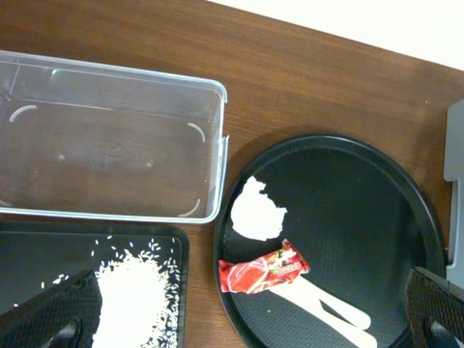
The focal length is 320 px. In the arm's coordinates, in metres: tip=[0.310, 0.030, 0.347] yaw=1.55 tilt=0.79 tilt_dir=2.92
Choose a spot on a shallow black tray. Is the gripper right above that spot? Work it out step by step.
Shallow black tray: pixel (3, 261)
Spot straight below the gripper: (204, 277)
Offset right in the image ≈ -0.249 m
Offset up in the image ≈ 0.016 m
Image right, in the arm's axes = (cos(yaw), sin(yaw)) = (cos(1.55), sin(1.55)) = (0.021, 1.000)
Image up, in the arm's axes = (-sin(yaw), cos(yaw)) = (-1.000, 0.021)
Move = offset right · image right + offset up · image up = -0.249 · (0.021, 1.000) + 0.016 · (-1.000, 0.021) = (-0.021, -0.249) m
Goal = tip + move = (0.310, 0.030) + (-0.021, -0.249) = (0.289, -0.219) m
Length of the move = √((-0.021)² + (-0.249)²) = 0.250 m
Lined up (within 0.02 m)? 0.250 ≥ 0.02, so no
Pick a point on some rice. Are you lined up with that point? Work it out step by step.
Rice: pixel (133, 294)
Spot straight below the gripper: (204, 277)
Offset right in the image ≈ -0.091 m
Offset up in the image ≈ -0.022 m
Image right, in the arm's axes = (cos(yaw), sin(yaw)) = (cos(1.55), sin(1.55)) = (0.021, 1.000)
Image up, in the arm's axes = (-sin(yaw), cos(yaw)) = (-1.000, 0.021)
Move = offset right · image right + offset up · image up = -0.091 · (0.021, 1.000) + (-0.022) · (-1.000, 0.021) = (0.020, -0.091) m
Goal = tip + move = (0.310, 0.030) + (0.020, -0.091) = (0.330, -0.061) m
Length of the move = √(0.020² + (-0.091)²) = 0.093 m
Lined up (within 0.02 m)? 0.093 ≥ 0.02, so no
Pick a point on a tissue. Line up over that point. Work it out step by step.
Tissue: pixel (256, 207)
Spot straight below the gripper: (204, 277)
Offset right in the image ≈ 0.071 m
Offset up in the image ≈ 0.100 m
Image right, in the arm's axes = (cos(yaw), sin(yaw)) = (cos(1.55), sin(1.55)) = (0.021, 1.000)
Image up, in the arm's axes = (-sin(yaw), cos(yaw)) = (-1.000, 0.021)
Move = offset right · image right + offset up · image up = 0.071 · (0.021, 1.000) + 0.100 · (-1.000, 0.021) = (-0.099, 0.073) m
Goal = tip + move = (0.310, 0.030) + (-0.099, 0.073) = (0.211, 0.103) m
Length of the move = √((-0.099)² + 0.073²) = 0.123 m
Lined up to begin with (within 0.02 m)? 0.123 ≥ 0.02, so no
